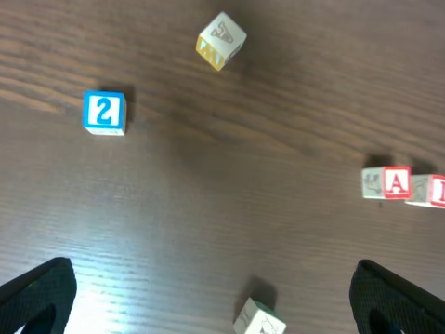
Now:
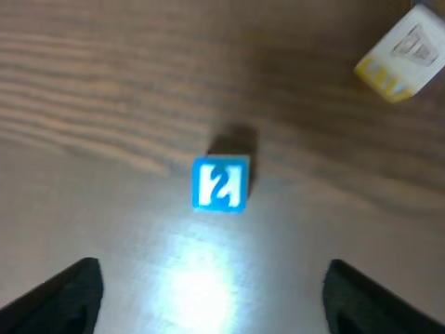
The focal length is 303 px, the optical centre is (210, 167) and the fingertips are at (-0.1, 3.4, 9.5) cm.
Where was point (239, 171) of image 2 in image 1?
[118, 102]
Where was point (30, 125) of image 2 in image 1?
out of view
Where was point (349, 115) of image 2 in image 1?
[194, 78]
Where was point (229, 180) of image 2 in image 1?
[111, 107]
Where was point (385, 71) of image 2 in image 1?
[208, 45]
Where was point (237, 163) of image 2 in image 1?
[116, 96]
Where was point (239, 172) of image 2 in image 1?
[118, 102]
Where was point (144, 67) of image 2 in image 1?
[43, 33]
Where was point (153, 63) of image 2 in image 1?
[51, 31]
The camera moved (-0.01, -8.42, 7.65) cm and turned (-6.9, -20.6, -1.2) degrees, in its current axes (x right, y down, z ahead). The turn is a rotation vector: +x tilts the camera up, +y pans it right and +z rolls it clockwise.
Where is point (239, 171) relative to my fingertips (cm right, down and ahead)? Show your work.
In image 1: (118, 102)
Lens distortion: small
With the camera's turn undone = (118, 102) rotated by (6.9, 20.6, 1.2) degrees = (230, 65)
Disparity in y = 65 - 171 = -106 px
Pixels from centre = 65 - 167 = -102 px
Depth = (focal length · move down - pixels from centre · move ahead) / disparity = (303 · (-8.42) - (-102) · 7.65) / (-106) = (-2551.26 - (-780.3)) / (-106) = -1770.96 / (-106) = 16.7 cm
Right of the camera = (x - centre x) · depth / focal length = (239 - 210) · 16.7 / 303 = 1.6 cm
Down from the camera = (y - centre y) · depth / focal length = (171 - 167) · 16.7 / 303 = 0.2 cm
From the fingertips = (right, down, depth) - fingertips = (1.6, 0.2, 16.7) - (-0.1, 3.4, 9.5) = (1.7, -3.2, 7.2) cm
Would the fingertips close on that exact spot? no
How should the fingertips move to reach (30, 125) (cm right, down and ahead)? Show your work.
In image 1: out of view, so can't triangulate
Depth by eye ≈ 21.7 cm
Right of the camera ≈ -13.1 cm
Down from the camera ≈ -3.1 cm
From the fingertips = (right, down, depth) - fingertips = (-13.1, -3.1, 21.7) - (-0.1, 3.4, 9.5) = (-13.0, -6.5, 12.2) cm
Would the fingertips close on that exact spot? no
